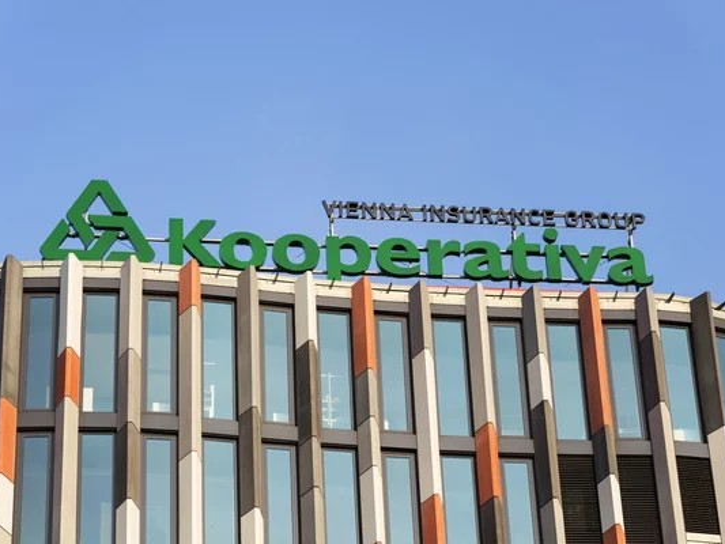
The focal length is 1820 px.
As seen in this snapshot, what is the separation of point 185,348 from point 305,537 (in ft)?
29.8

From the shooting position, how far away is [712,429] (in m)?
76.2

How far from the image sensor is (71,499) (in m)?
69.3

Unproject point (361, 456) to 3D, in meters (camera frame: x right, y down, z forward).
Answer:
(-0.05, 7.37, 72.88)

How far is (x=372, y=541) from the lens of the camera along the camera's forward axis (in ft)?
233

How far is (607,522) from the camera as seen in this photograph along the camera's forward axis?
242 feet

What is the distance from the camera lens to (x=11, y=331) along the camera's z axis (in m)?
72.3

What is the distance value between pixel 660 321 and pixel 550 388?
19.9 ft

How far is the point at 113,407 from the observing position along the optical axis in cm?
7184

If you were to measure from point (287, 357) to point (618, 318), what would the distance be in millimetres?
14436

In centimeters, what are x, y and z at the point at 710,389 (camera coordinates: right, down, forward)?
(1473, 498, 7719)

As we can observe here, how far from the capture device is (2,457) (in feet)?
228

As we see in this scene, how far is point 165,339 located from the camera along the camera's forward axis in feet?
242

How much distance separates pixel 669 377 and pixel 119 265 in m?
23.7

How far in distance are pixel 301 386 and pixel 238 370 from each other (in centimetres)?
262

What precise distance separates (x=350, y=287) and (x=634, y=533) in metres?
15.5

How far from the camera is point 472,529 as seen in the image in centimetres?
7289

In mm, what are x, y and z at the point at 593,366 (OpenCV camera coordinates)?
(9703, 3967, 76540)
